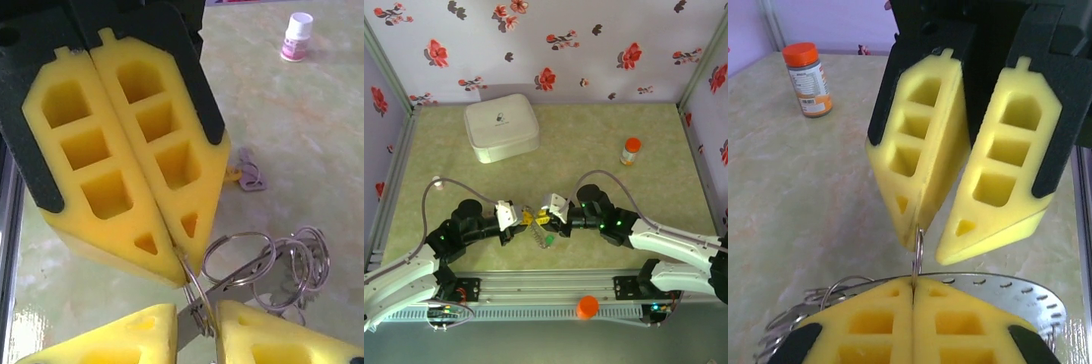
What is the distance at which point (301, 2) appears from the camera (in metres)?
0.568

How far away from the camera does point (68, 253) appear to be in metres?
0.294

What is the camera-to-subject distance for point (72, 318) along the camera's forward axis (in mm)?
262

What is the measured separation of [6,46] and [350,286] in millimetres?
270

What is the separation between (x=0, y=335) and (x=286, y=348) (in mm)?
242

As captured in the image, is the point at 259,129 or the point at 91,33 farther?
the point at 259,129

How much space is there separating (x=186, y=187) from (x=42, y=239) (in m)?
0.236

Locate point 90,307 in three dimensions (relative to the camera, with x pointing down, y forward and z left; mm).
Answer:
(86, 268, 63)

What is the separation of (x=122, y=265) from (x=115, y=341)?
1.04 inches

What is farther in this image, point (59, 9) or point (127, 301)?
point (127, 301)

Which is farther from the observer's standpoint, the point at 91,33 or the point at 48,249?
the point at 48,249

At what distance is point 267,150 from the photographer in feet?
1.200

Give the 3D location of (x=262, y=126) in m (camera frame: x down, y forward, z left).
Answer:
(-0.056, 0.387, -0.082)

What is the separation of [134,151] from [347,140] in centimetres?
33.4

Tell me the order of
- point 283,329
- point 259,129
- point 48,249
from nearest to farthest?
point 283,329, point 48,249, point 259,129

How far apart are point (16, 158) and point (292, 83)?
398 mm

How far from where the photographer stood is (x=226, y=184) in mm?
338

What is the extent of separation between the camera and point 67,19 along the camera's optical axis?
99 mm

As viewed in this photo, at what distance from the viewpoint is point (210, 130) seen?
0.324 ft

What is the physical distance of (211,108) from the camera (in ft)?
0.326

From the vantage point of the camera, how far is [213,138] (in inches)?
3.89

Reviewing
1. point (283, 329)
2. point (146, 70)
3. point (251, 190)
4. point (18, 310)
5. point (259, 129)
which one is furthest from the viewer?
point (259, 129)

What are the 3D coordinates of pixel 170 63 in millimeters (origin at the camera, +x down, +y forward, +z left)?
(-30, 98, 3)
